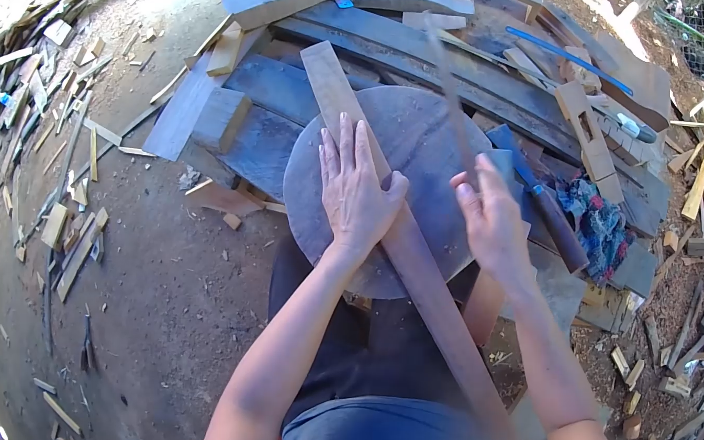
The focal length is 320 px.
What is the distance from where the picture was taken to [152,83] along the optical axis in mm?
1394

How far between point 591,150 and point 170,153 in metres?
0.698

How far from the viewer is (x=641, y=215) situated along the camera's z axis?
1.280 feet

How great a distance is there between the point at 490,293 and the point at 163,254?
124.8 centimetres

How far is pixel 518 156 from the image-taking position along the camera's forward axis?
0.434 metres

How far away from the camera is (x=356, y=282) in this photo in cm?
39.7

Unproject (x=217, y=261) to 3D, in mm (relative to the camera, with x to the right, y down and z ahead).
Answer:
(-513, 156, 1144)

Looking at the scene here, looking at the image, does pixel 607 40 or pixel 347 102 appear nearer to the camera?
pixel 347 102

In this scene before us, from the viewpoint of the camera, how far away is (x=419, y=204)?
411mm

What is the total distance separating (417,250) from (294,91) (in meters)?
0.325

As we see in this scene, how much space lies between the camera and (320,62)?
1.429 feet

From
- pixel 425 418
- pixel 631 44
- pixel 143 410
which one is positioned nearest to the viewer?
pixel 425 418

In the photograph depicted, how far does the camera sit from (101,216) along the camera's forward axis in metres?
1.168

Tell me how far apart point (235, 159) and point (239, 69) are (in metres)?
0.172

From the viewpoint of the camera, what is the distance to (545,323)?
27.3 centimetres

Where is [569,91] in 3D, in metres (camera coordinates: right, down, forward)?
(0.339, -0.206, 0.395)

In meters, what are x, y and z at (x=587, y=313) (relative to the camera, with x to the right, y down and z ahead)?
(0.411, 0.172, 0.440)

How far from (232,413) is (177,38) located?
6.265 feet

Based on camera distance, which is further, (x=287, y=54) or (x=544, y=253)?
(x=287, y=54)

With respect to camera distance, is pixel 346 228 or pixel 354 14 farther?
pixel 354 14

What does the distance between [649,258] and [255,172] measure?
0.699 meters

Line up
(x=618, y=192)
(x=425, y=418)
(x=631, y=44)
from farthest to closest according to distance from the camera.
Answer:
(x=631, y=44)
(x=618, y=192)
(x=425, y=418)

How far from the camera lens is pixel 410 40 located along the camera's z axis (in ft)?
1.636
